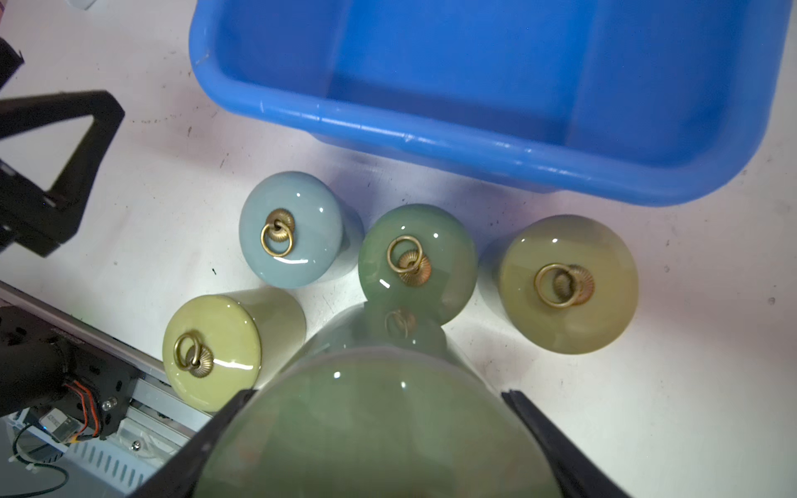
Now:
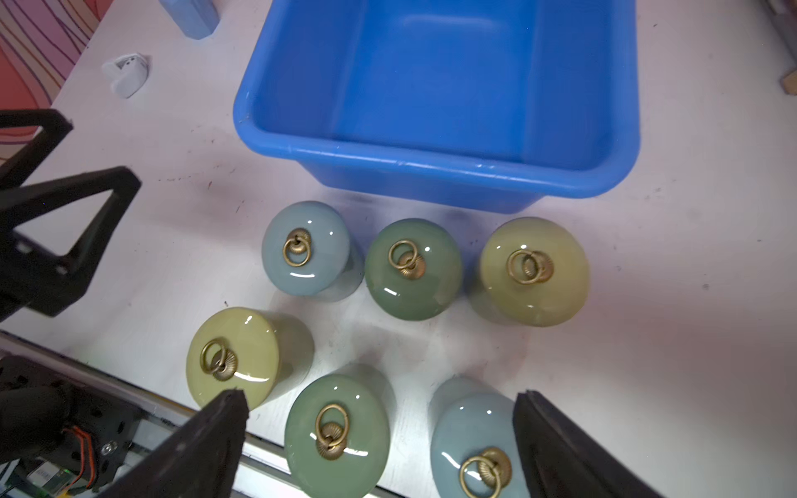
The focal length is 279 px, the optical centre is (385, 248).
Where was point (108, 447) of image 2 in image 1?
[109, 403]
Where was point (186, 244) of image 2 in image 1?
[168, 201]
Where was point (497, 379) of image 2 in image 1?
[501, 378]
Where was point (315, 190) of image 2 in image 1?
[308, 145]
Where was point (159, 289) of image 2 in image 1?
[144, 249]
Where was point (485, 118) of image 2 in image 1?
[528, 57]
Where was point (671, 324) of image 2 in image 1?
[716, 340]
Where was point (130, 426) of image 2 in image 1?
[128, 384]
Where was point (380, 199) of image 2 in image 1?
[386, 163]
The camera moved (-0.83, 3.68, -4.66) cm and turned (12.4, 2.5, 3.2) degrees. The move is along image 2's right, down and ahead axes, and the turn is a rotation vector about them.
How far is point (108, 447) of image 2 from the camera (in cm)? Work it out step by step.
Same point in image 1: (109, 403)
Lens distortion: small, but non-square pixels can throw off triangulation
Estimated depth ≈ 29.5 cm
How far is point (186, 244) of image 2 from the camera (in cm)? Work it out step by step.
Same point in image 1: (168, 201)
Lens distortion: small
Corrected for the turn = (168, 201) rotated by (-12.4, -2.5, -3.2) degrees = (149, 274)
Disparity in x = 149 - 186 = -37 px
Pixels from centre = 149 - 385 = -236 px
Depth = (focal length · move right - pixels from centre · move ahead) / disparity = (279 · (-0.83) - (-236) · (-4.66)) / (-37) = (-231.57 - 1099.76) / (-37) = -1331.33 / (-37) = 36.0 cm
